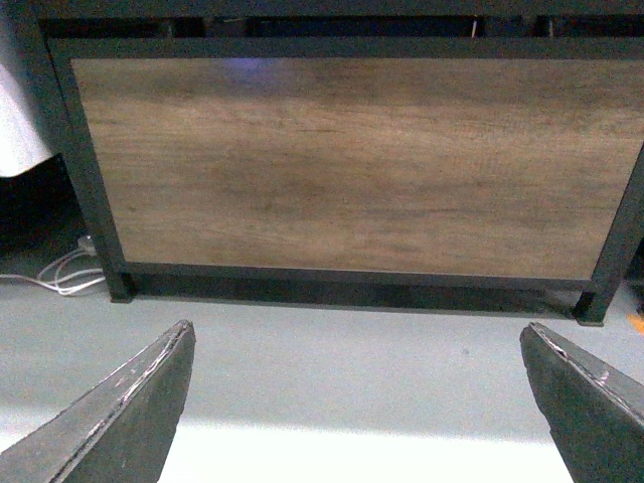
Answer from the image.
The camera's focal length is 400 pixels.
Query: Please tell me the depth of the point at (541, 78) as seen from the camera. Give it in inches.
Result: 23.4 in
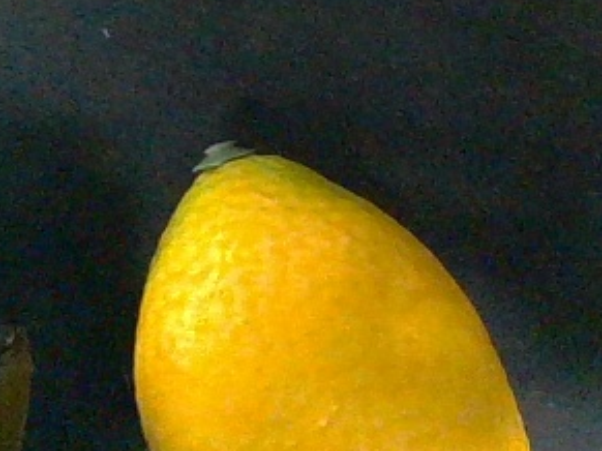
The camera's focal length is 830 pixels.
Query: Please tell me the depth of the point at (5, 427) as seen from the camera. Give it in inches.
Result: 3.7 in
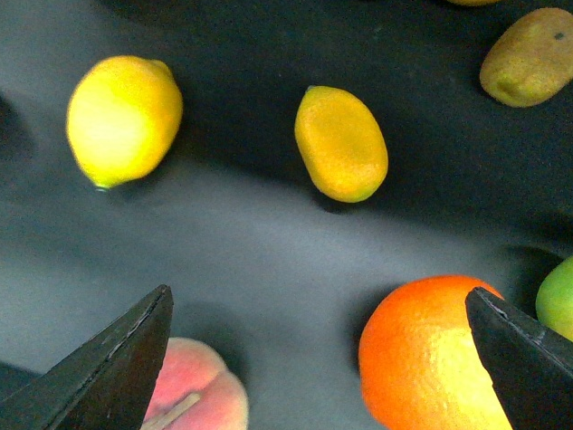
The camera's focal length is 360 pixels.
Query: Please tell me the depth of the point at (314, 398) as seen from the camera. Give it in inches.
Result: 9.5 in
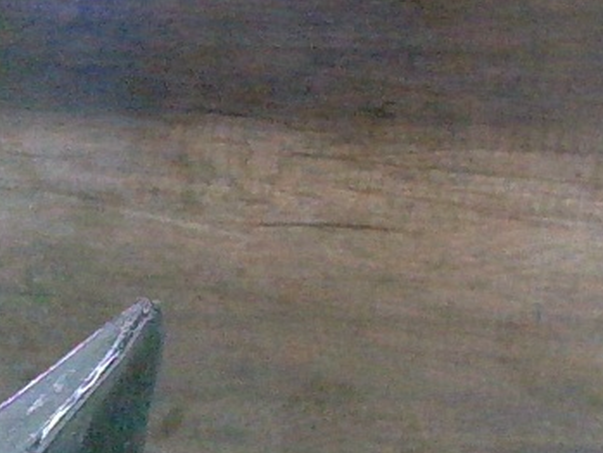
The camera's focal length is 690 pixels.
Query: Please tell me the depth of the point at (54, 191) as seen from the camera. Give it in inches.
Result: 13.2 in
